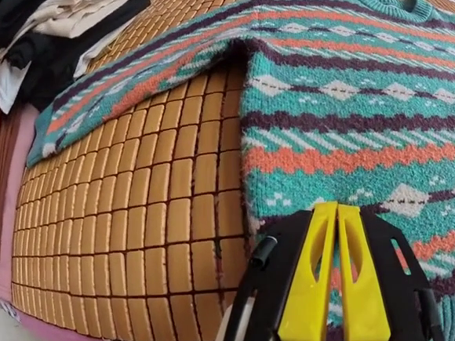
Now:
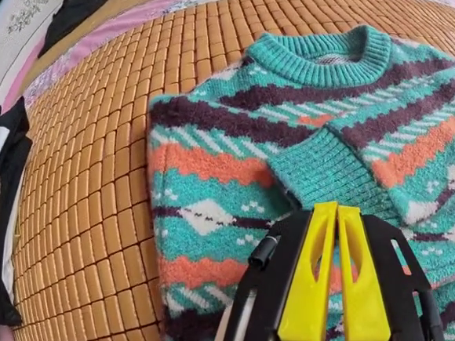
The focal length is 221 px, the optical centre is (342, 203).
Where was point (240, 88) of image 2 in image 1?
[338, 0]
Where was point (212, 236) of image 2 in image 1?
[317, 28]
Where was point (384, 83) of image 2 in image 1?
[425, 25]
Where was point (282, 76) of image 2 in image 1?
[363, 3]
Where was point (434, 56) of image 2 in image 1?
out of view
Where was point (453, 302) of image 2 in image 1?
out of view
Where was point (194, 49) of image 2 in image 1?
out of view
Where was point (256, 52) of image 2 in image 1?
out of view
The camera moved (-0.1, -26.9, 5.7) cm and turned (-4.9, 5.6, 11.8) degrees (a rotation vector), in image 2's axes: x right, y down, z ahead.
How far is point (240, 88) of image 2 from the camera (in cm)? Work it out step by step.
Same point in image 1: (338, 0)
Lens distortion: too large to triangulate
Estimated depth ≈ 21.9 cm
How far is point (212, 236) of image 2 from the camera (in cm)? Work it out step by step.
Same point in image 1: (317, 28)
Lens distortion: too large to triangulate
Estimated depth ≈ 15.9 cm
